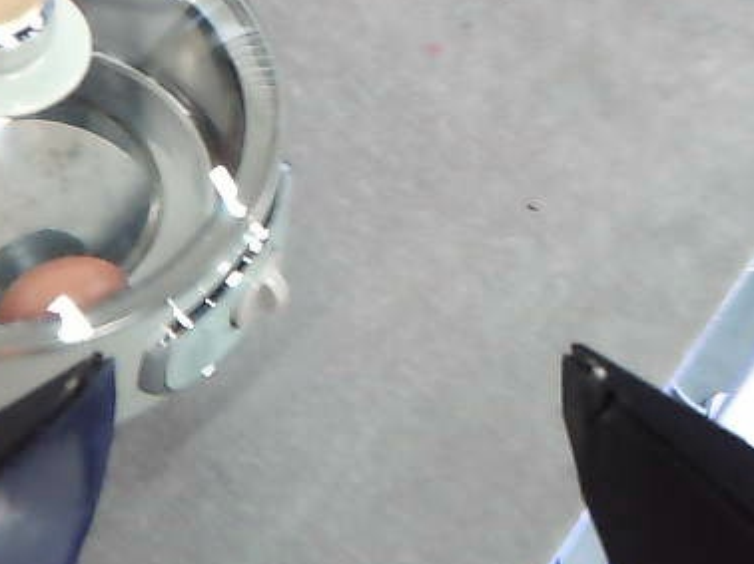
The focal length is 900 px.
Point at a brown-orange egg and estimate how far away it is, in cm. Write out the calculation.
Pixel: (86, 280)
Edges: (0, 298), (123, 272)
Size in the image = sqrt((123 - 0)^2 + (298 - 272)^2) = 126 px
Real size: about 5.3 cm
Distance from the camera = focal length * real size / size in the image = 900 * 5.3 / 126 = 37.9 cm
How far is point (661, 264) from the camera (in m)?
0.576
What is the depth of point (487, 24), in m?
0.652
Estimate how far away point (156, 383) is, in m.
0.401
